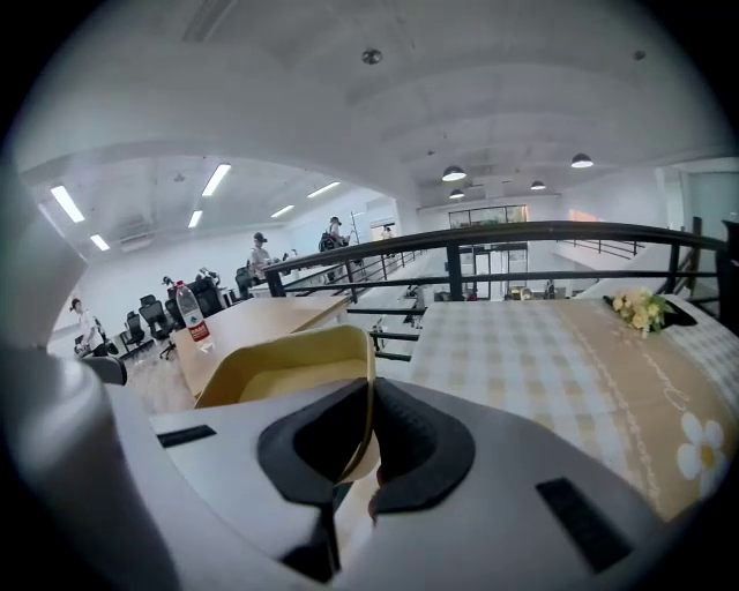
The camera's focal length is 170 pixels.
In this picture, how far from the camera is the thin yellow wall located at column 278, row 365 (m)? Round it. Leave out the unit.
0.16
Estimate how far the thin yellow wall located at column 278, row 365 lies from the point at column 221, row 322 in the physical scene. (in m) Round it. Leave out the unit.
1.22
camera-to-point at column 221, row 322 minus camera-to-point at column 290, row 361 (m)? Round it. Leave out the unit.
0.79
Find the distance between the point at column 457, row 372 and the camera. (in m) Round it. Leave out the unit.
0.30
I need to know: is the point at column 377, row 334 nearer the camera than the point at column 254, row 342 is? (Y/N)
N.
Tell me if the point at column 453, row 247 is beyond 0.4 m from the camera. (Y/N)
Y.
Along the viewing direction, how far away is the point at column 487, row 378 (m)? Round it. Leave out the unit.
0.27
